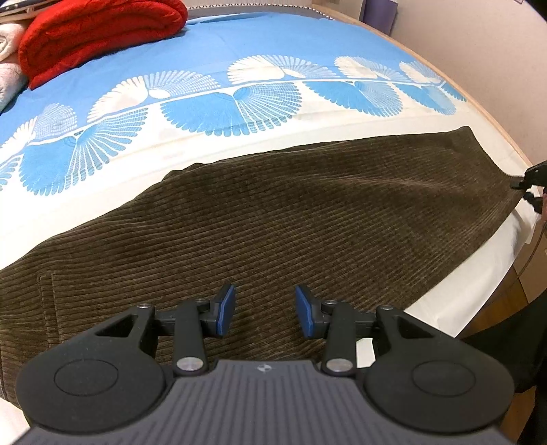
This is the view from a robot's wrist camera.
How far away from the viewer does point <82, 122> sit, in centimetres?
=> 36.3 cm
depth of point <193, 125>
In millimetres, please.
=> 374 mm
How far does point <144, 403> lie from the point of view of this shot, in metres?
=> 0.044 m
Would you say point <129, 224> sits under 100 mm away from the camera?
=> no
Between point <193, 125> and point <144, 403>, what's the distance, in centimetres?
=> 40.0 cm
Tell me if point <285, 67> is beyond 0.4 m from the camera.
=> yes
